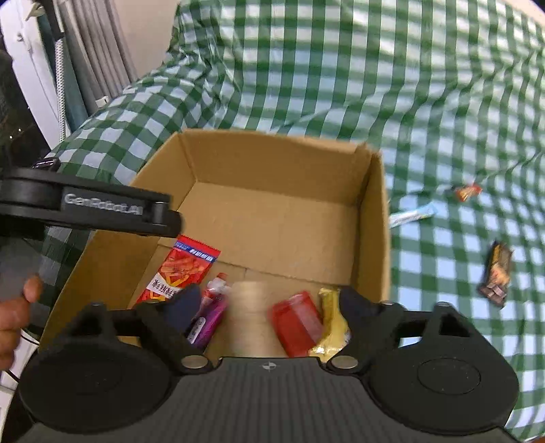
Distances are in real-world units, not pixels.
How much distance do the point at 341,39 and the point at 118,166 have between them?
49.7cm

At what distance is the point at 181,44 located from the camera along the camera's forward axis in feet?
1.629

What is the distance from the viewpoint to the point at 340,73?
458mm

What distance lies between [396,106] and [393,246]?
26.2 cm

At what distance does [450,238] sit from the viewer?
0.332 m

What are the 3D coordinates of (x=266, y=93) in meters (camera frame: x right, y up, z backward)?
(-0.009, 0.310, -0.530)

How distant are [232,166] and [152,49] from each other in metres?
0.769

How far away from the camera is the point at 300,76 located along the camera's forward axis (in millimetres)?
489

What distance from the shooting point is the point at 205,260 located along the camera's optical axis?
30.9 cm

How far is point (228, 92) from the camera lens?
0.520 meters

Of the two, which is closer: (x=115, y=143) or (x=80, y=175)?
(x=80, y=175)

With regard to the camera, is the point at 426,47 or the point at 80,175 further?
the point at 426,47

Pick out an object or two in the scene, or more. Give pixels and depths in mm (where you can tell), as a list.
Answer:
- checked table [341, 68]: 454 mm
- pale blue bar [414, 214]: 366 mm
- cardboard box [373, 218]
- orange sweet [467, 191]: 372 mm
- dark brown packet [497, 272]

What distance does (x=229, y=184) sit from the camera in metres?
0.393

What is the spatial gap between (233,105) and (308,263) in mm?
420

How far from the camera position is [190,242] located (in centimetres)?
32.5

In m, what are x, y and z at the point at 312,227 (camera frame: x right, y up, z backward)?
(0.057, 0.001, -0.338)
